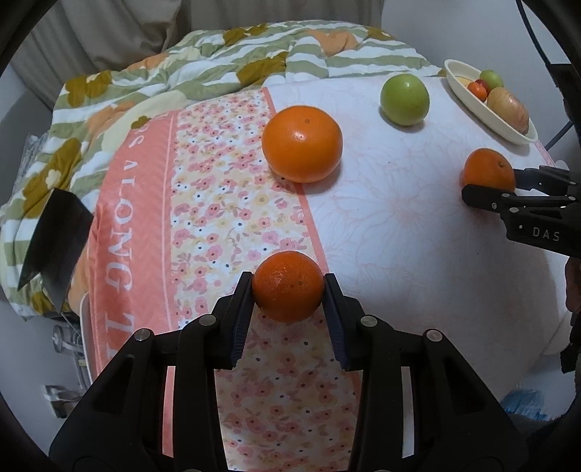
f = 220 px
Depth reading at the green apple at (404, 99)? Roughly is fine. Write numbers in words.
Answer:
Sixteen centimetres.
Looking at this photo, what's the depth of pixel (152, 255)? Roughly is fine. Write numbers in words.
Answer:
Fifteen centimetres.
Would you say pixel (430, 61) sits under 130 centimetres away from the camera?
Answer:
Yes.
